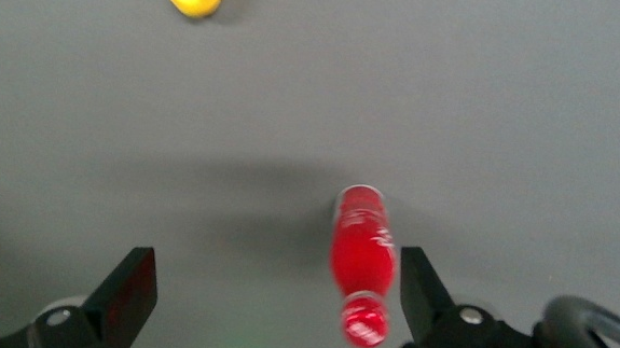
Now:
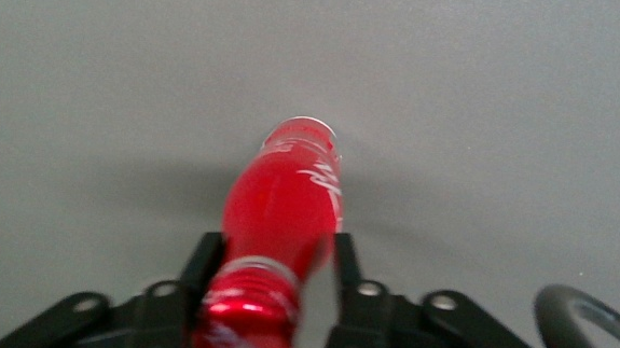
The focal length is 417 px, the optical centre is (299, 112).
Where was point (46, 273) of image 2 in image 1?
[176, 298]
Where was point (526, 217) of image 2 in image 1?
[508, 247]
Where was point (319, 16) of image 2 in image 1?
[362, 122]
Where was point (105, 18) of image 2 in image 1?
[216, 128]
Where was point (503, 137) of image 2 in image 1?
[488, 195]
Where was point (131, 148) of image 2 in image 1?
[235, 212]
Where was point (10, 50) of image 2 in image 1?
[150, 150]
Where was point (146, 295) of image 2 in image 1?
on the gripper
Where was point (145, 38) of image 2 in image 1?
[243, 139]
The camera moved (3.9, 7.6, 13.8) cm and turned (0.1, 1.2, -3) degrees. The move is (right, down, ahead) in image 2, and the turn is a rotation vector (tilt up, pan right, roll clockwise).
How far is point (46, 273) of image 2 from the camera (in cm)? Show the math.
Same point in image 1: (176, 298)
Lens distortion: small
Without the rotation = (176, 298) rotated by (-0.1, -1.2, 3) degrees = (157, 293)
Shift in x = 157 − 46 = 111 px
Pixels from centre = 157 − 299 = -142 px
Depth = (focal length × move right − pixels from centre × move ahead) ÷ shift = (417 × 3.9 − (-142) × 13.8) ÷ 111 = (1626.3 − (-1959.6)) ÷ 111 = 3585.9 ÷ 111 = 32.3 cm
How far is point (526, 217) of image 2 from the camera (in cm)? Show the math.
Same point in image 1: (508, 247)
Lens distortion: small
Without the rotation = (508, 247) rotated by (-0.1, -1.2, 3) degrees = (490, 257)
Shift in y = 257 − 217 = 40 px
Pixels from centre = 257 − 112 = 145 px
Depth = (focal length × move down − pixels from centre × move ahead) ÷ shift = (417 × 7.6 − 145 × 13.8) ÷ 40 = (3169.2 − 2001) ÷ 40 = 1168.2 ÷ 40 = 29.2 cm
